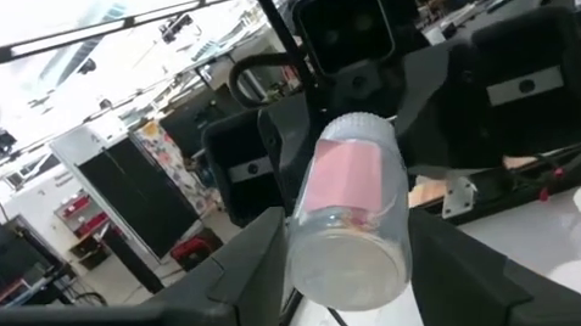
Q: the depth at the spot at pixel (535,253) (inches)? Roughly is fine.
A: 18 inches.
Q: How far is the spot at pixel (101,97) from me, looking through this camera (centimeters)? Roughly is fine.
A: 448 centimeters.
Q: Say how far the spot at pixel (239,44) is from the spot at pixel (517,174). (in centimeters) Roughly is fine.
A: 480 centimeters.
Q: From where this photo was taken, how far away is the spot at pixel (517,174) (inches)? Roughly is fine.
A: 22 inches.
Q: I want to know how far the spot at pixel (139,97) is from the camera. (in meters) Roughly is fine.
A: 4.65 meters.
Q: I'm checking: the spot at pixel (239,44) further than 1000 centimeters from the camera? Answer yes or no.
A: No.
